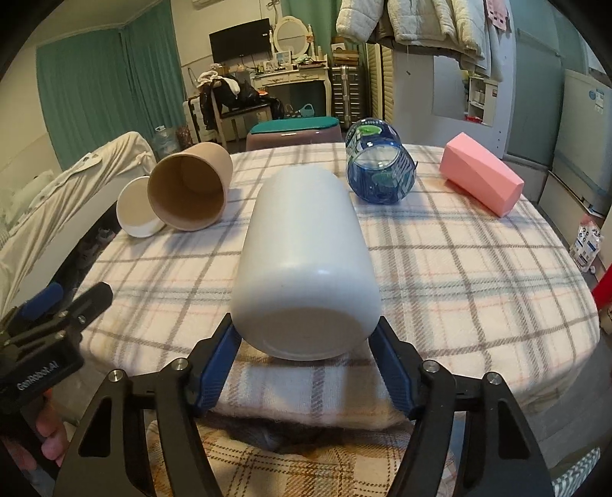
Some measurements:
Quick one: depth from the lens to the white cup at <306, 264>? Approximately 8.5 centimeters
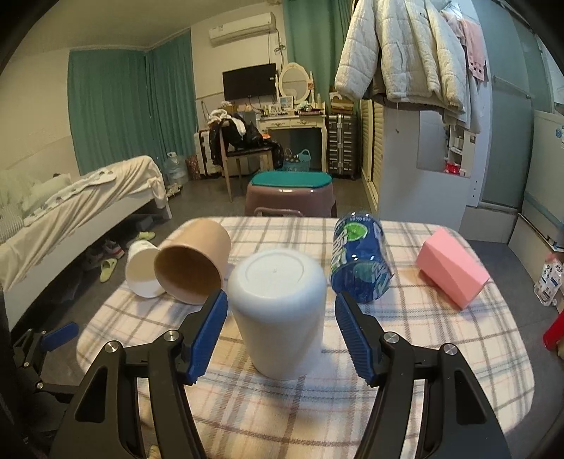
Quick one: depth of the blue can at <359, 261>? Approximately 20.3 centimeters
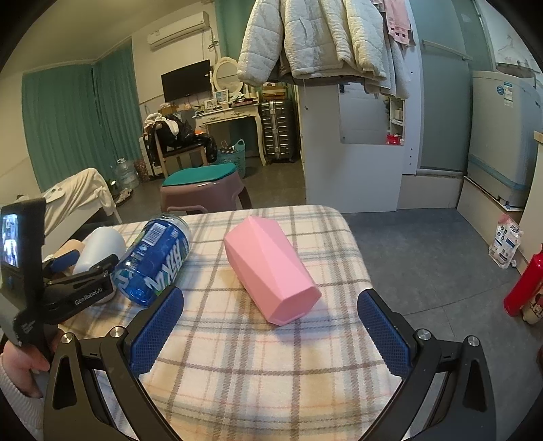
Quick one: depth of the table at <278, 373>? Approximately 13.6 centimeters
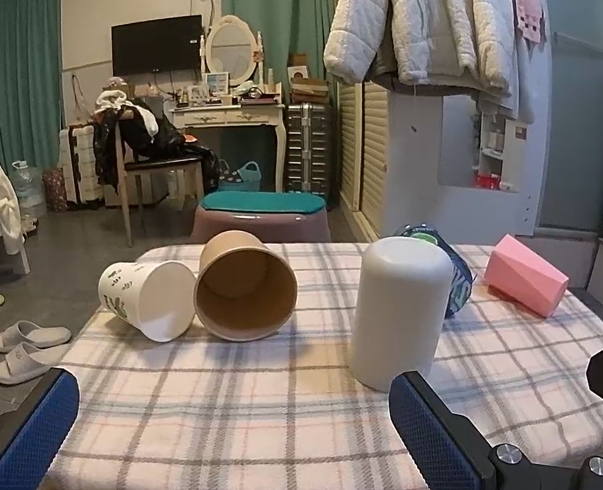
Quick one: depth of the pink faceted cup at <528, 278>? Approximately 37.2 centimeters
